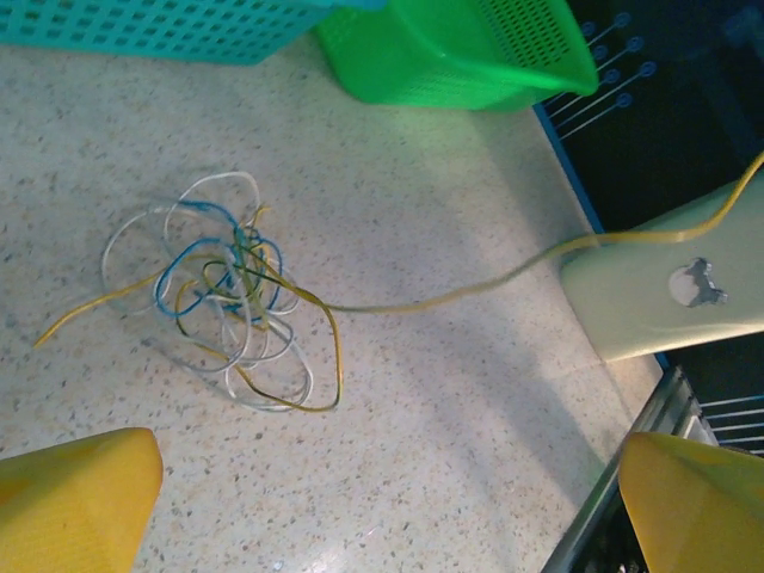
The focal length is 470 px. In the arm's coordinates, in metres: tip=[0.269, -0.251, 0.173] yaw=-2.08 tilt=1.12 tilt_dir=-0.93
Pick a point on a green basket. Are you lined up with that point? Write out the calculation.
Green basket: at (431, 72)
Spot straight below the gripper: (153, 494)
Gap right in the picture ≈ 0.109 m
Gap up in the picture ≈ 0.291 m
Picture right, in the arm's axes = (cos(yaw), sin(yaw)) = (cos(-2.08), sin(-2.08)) = (-0.487, -0.873)
Picture up, in the arm's axes = (-sin(yaw), cos(yaw)) = (0.873, -0.487)
Move = gap right × picture right + gap up × picture up = 0.109 × (-0.487, -0.873) + 0.291 × (0.873, -0.487) = (0.201, -0.237) m
Target = tip + move = (0.269, -0.251) + (0.201, -0.237) = (0.470, -0.488) m
Length of the move = √(0.201² + (-0.237)²) = 0.311 m
Lined up (within 0.02 m)? 0.311 ≥ 0.02, so no
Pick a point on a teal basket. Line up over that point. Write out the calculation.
Teal basket: at (213, 30)
Spot straight below the gripper: (153, 494)
Gap right in the picture ≈ -0.037 m (as if seen from straight overhead; perspective puts the point's pixel right of the landing spot)
Gap up in the picture ≈ 0.236 m
Picture right, in the arm's axes = (cos(yaw), sin(yaw)) = (cos(-2.08), sin(-2.08)) = (-0.487, -0.873)
Picture up, in the arm's axes = (-sin(yaw), cos(yaw)) = (0.873, -0.487)
Move = gap right × picture right + gap up × picture up = -0.037 × (-0.487, -0.873) + 0.236 × (0.873, -0.487) = (0.224, -0.083) m
Target = tip + move = (0.269, -0.251) + (0.224, -0.083) = (0.493, -0.334) m
Length of the move = √(0.224² + (-0.083)²) = 0.239 m
Already lined up (within 0.02 m)? 0.239 ≥ 0.02, so no
